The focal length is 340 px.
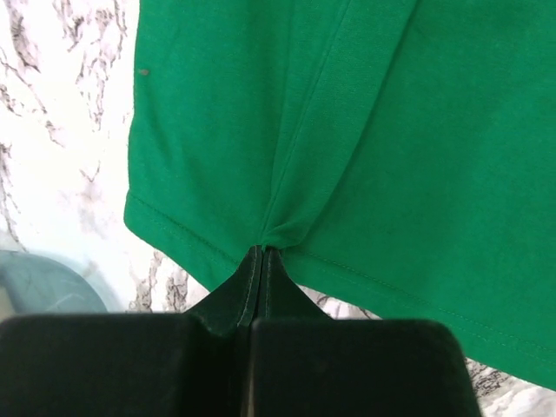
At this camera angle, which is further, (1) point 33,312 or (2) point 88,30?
(1) point 33,312

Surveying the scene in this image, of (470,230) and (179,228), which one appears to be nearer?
(470,230)

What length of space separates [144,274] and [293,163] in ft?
0.438

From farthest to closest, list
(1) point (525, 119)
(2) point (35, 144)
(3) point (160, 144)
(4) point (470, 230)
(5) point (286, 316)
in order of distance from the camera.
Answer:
(2) point (35, 144)
(3) point (160, 144)
(4) point (470, 230)
(1) point (525, 119)
(5) point (286, 316)

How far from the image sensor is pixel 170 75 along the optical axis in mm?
156

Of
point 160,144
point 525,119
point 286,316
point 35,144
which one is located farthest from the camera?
point 35,144

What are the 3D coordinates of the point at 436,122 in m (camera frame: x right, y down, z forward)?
(0.063, -0.037, 0.136)

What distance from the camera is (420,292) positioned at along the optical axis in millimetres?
168

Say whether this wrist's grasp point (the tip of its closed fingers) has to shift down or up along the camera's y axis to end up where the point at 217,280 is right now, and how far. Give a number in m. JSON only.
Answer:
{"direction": "down", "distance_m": 0.020}

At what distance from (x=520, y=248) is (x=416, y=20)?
0.341ft

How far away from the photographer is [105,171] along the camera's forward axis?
19.9 cm

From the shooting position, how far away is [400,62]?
0.131 meters

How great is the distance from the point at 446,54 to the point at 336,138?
5.1cm

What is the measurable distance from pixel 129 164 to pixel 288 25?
0.370ft

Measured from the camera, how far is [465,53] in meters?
0.125

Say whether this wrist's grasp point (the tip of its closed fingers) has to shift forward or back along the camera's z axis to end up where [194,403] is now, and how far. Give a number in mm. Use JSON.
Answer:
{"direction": "back", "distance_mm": 105}

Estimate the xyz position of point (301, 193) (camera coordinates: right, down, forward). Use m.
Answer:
(0.010, -0.009, 0.158)

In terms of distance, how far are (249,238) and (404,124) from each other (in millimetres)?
91

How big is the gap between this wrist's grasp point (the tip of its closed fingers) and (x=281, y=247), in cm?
2.2

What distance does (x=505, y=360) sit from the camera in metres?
0.167

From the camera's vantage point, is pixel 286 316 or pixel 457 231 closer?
pixel 286 316

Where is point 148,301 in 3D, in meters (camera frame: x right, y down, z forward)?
(-0.091, 0.061, 0.232)

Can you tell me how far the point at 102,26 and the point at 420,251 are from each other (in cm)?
18.8

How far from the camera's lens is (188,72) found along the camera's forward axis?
15.2 centimetres

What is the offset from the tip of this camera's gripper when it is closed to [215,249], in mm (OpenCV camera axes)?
(-29, 2, 39)

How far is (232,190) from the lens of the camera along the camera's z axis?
0.557 ft

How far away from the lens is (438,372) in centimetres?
3.0
